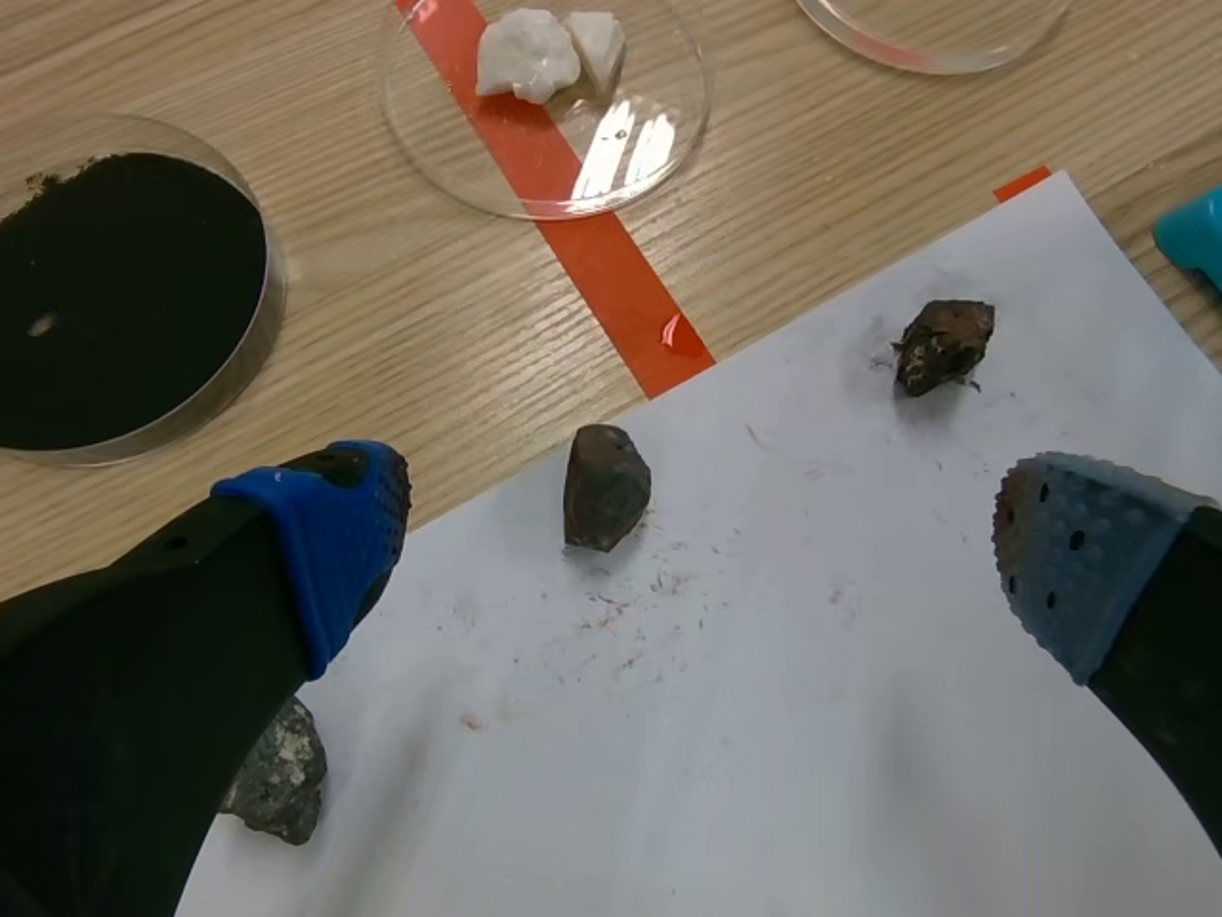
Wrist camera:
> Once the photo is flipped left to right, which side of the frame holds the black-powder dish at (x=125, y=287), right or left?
right
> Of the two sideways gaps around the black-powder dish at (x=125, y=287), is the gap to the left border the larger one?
no
